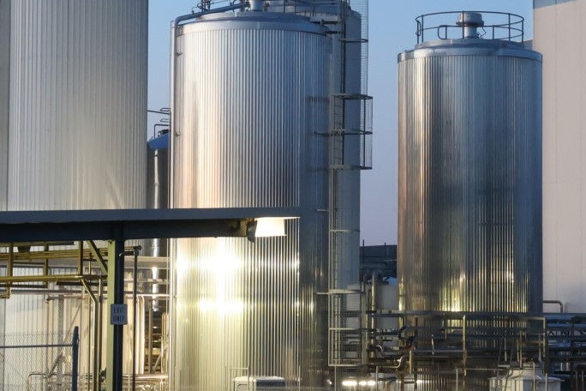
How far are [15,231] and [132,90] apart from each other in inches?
453

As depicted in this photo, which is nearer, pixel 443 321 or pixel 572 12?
pixel 443 321

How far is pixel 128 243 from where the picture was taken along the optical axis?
140 feet

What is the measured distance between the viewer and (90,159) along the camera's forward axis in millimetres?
39619

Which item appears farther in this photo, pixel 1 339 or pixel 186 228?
pixel 1 339

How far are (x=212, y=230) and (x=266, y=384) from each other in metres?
6.16

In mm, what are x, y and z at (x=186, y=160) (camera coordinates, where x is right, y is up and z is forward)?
(-2438, 798, 37382)

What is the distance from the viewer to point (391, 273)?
67.7 metres

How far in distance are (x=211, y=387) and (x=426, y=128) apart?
967 centimetres

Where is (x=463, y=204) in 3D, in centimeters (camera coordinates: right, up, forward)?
(438, -23, 4146)

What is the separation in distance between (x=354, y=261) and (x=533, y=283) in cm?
578

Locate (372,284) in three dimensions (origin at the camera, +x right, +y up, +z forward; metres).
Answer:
(1.95, -2.18, 39.93)

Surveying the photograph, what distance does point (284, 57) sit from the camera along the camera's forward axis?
37220 mm

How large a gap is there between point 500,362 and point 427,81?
24.5 ft

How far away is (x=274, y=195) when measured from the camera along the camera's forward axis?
3688cm

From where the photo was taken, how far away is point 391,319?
4124 centimetres

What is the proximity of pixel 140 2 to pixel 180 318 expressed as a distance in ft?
27.2

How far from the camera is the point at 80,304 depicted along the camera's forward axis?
41276mm

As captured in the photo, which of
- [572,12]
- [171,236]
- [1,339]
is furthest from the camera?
[572,12]

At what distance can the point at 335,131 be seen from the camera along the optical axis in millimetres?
37917

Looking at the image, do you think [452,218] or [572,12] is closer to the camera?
[452,218]

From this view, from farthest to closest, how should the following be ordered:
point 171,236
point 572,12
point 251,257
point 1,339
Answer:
point 572,12
point 1,339
point 251,257
point 171,236

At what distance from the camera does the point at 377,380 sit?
39.1 meters
